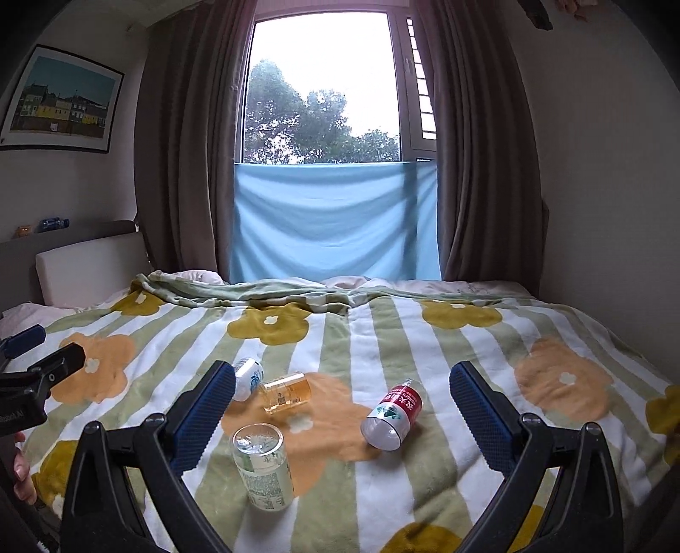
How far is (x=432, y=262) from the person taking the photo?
1306 millimetres

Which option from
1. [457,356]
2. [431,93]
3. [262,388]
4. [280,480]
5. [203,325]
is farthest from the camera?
[431,93]

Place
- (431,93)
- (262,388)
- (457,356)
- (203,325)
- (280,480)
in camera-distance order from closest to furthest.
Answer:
1. (280,480)
2. (262,388)
3. (457,356)
4. (203,325)
5. (431,93)

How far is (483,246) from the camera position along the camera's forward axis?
1103 millimetres

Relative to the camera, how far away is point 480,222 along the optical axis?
107.1 cm

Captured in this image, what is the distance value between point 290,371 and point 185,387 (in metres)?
0.235

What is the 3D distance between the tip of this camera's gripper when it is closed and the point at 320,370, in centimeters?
44.2

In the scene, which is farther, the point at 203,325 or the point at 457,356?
the point at 203,325

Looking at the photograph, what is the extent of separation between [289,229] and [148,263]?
78.1cm

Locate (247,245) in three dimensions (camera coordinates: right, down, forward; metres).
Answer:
(-0.486, -0.234, 1.305)

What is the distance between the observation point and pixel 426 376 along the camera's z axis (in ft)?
1.648

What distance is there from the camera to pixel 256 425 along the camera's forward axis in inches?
10.26

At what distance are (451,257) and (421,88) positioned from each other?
37.46 inches

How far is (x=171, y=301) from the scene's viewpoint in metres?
0.813

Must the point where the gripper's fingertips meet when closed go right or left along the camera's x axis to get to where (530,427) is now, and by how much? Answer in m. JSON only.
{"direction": "right", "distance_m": 0.061}

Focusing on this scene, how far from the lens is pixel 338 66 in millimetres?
1055

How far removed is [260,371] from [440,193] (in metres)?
1.077

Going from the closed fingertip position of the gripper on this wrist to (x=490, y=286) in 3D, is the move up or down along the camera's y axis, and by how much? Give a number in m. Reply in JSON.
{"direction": "up", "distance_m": 0.053}

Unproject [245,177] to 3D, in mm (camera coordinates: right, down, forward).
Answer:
(-484, -581, 1196)

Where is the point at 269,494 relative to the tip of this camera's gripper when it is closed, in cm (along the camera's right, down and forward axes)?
(-8.1, 19.4, 9.2)

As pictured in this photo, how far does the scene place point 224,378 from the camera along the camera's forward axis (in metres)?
0.101

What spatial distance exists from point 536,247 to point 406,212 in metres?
0.711

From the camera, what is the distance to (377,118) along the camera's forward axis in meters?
1.161

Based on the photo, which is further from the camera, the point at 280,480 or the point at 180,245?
the point at 180,245

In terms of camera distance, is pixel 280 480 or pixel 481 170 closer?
pixel 280 480

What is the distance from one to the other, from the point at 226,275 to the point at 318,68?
4.128 feet

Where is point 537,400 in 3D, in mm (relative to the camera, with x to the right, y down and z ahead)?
(382, 213, 363)
